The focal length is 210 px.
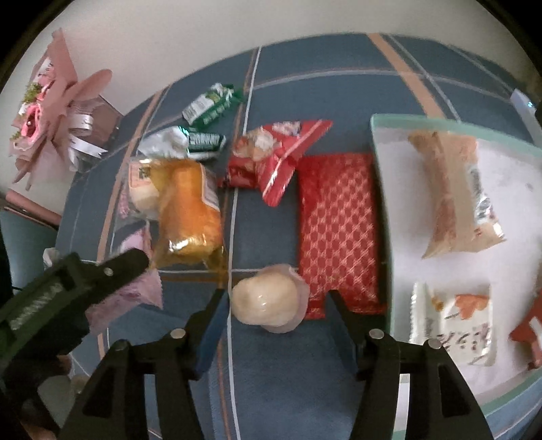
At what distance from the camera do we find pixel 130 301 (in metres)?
0.11

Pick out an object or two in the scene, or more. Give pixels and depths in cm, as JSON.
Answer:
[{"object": "desk", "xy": [271, 372], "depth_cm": 13.0}, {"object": "tray", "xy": [383, 142], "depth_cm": 14.3}, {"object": "pale bun", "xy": [268, 301], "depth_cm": 10.6}]

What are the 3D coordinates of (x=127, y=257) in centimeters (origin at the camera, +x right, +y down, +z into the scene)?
(-9.2, 1.2, 10.7)

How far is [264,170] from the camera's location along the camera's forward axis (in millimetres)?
128

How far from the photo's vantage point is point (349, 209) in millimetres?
135

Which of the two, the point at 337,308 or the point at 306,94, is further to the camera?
the point at 306,94

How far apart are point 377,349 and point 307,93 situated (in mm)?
234

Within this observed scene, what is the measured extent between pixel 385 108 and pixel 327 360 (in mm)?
225

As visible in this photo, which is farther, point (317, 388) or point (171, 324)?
point (171, 324)

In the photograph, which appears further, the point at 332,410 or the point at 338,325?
the point at 332,410

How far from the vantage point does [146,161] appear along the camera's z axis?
0.570ft

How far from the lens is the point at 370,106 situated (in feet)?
0.52

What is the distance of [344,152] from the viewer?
0.15m

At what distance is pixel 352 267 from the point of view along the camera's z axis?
0.12m

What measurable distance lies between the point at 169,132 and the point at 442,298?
232 mm

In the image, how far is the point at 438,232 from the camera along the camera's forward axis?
3.74 inches

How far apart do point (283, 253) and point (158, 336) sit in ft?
0.48

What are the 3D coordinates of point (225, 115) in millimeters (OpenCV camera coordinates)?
(-59, -145, 212)
